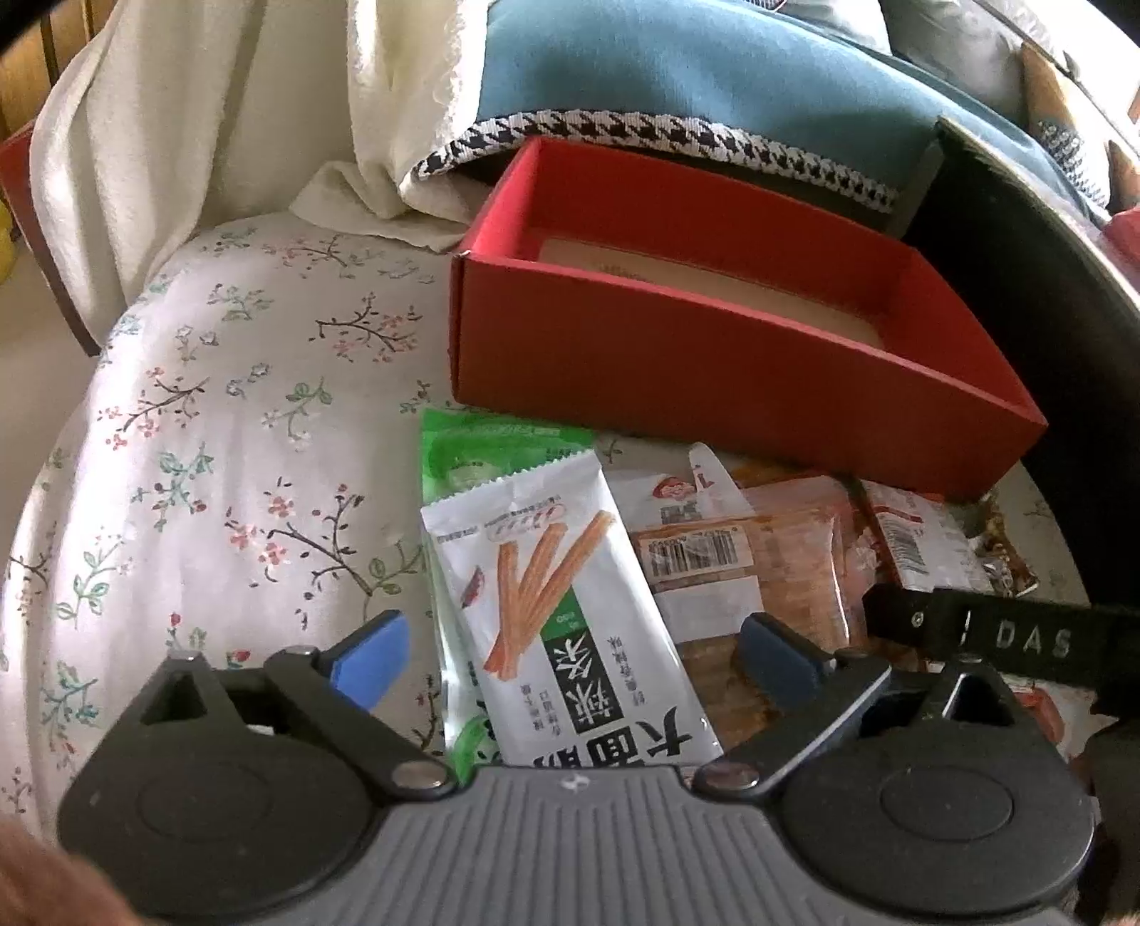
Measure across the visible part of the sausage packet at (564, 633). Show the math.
Physical span ~ 5.9 cm
Edge pixels: (475, 668), (652, 600)
Span in the image = sqrt((652 - 475)**2 + (668 - 600)**2) = 190 px
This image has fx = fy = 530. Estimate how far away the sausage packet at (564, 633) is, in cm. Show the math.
Distance = focal length * physical span / span in the image = 530 * 5.9 / 190 = 16.5 cm
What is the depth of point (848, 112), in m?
0.264
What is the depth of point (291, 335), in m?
0.228
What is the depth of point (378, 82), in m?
0.197
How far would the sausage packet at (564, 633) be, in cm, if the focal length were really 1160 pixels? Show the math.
Distance = focal length * physical span / span in the image = 1160 * 5.9 / 190 = 36.0 cm
